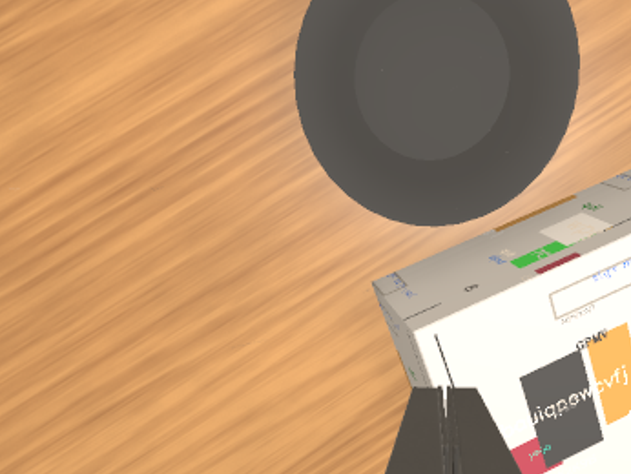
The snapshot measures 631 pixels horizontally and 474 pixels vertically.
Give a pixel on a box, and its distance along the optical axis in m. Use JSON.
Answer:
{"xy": [610, 332], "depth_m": 0.371}

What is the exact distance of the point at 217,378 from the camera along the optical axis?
16.75 inches

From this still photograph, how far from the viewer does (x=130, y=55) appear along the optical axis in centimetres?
37.2

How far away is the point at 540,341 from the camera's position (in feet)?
1.193

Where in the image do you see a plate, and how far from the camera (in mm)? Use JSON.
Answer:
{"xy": [436, 70], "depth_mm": 398}

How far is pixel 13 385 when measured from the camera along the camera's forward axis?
40.4 cm

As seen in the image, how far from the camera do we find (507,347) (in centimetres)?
36.1
